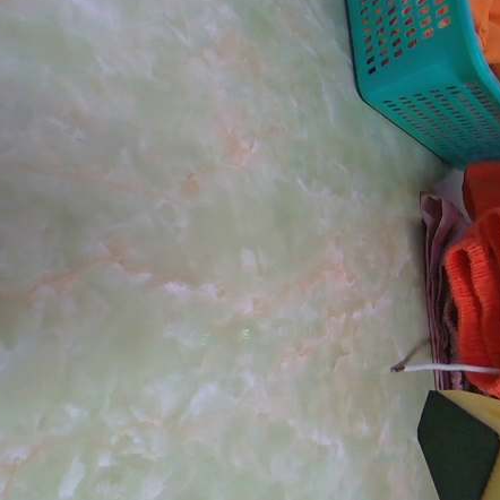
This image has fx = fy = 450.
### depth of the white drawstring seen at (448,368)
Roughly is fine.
39 cm.

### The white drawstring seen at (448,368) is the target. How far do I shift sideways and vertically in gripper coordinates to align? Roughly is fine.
Right 22 cm, then down 21 cm.

